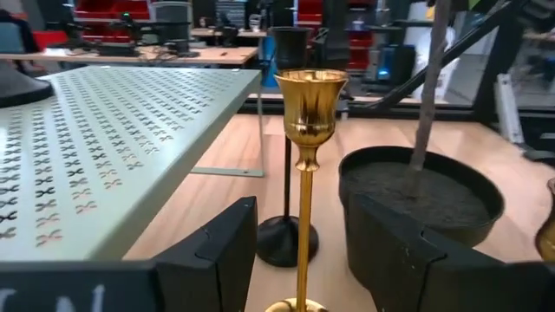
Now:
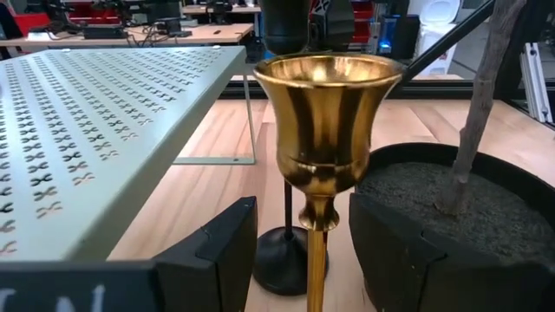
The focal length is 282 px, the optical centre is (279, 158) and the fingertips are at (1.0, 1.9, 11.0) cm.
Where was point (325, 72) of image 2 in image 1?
[312, 77]
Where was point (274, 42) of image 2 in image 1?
[282, 64]
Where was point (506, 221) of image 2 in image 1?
[454, 202]
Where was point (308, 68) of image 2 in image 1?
[302, 76]
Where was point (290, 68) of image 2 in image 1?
[293, 76]
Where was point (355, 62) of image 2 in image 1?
[328, 74]
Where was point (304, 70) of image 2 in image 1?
[300, 76]
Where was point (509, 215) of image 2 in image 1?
[457, 199]
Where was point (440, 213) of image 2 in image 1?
[402, 196]
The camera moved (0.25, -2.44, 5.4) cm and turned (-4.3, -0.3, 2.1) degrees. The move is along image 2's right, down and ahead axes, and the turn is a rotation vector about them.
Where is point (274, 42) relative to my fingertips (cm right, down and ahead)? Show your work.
In image 1: (282, 64)
Lens distortion: small
Corrected for the turn = (282, 64) rotated by (4.3, 0.3, -2.1) degrees = (280, 40)
Shift in x = 280 - 274 = 6 px, too small to triangulate
Depth by eye ~ 14.2 cm
Right of the camera = (x - centre x) * depth / focal length = (274 - 279) * 14.2 / 282 = -0.3 cm
Down from the camera = (y - centre y) * depth / focal length = (42 - 158) * 14.2 / 282 = -5.8 cm
Offset = (right, down, depth) - fingertips = (-0.3, -5.8, 14.2) - (1.0, 1.9, 11.0) = (-1.3, -7.7, 3.2) cm
If I closed now, would that point be between the fingertips? no
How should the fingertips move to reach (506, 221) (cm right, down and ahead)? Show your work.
In image 1: (454, 202)
Lens distortion: small
Corrected for the turn = (454, 202) rotated by (4.3, 0.3, -2.1) degrees = (456, 174)
Shift in x = 456 - 506 = -50 px
Pixels from centre = 456 - 279 = 177 px
Depth = (focal length * move right - pixels from centre * move ahead) / shift = (282 * 0.25 - 177 * 5.4) / (-50) = (70.5 - 955.8) / (-50) = -885.3 / (-50) = 17.7 cm
Right of the camera ~ 14.4 cm
Down from the camera ~ 4.0 cm
Offset = (right, down, depth) - fingertips = (14.4, 4.0, 17.7) - (1.0, 1.9, 11.0) = (13.4, 2.1, 6.7) cm
If I closed now, would that point be between the fingertips? no
